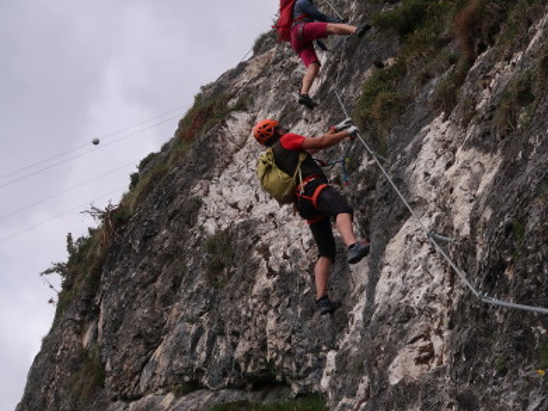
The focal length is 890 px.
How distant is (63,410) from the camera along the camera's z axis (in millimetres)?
19726

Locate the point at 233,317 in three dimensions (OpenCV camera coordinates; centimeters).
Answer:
(-68, 189, 1506)

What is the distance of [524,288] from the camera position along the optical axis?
7473mm

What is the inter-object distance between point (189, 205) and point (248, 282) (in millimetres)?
4265

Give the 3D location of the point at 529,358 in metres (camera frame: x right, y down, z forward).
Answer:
(2.04, 1.22, 7.05)

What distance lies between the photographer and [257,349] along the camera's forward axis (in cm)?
1428

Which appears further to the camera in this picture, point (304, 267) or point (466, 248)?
point (304, 267)

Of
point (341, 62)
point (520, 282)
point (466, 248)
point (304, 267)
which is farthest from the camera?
point (341, 62)

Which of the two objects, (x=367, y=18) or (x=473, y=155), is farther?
(x=367, y=18)

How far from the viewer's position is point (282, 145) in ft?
34.9

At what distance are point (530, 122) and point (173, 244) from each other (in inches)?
434

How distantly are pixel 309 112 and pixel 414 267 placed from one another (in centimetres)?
712

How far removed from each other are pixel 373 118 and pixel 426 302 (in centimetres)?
435

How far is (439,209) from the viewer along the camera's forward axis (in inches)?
398

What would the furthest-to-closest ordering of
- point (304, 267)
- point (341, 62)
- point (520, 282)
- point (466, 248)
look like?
point (341, 62)
point (304, 267)
point (466, 248)
point (520, 282)

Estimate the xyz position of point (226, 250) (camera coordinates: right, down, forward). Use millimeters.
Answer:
(-877, 826, 16483)

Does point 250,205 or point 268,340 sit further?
point 250,205

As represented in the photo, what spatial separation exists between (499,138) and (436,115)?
1998 mm

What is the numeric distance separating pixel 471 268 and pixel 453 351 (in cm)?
88

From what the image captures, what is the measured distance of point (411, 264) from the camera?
10.2m

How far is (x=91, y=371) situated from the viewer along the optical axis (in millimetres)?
19338

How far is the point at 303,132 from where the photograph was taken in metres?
16.5

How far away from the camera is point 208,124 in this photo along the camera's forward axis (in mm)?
21115
